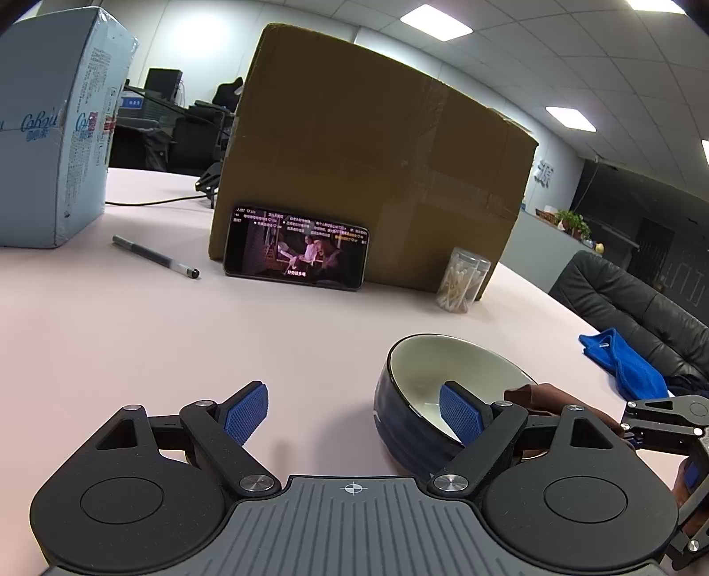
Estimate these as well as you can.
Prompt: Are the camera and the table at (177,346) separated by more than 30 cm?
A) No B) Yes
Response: A

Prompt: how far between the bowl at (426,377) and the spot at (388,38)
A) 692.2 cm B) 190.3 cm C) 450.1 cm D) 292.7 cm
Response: C

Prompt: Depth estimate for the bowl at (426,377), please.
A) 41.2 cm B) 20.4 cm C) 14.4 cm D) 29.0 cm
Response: B

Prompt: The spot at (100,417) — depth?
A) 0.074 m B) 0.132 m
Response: B

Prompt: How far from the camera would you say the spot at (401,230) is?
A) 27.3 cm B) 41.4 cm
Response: B

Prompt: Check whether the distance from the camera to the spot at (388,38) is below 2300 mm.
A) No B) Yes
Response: A

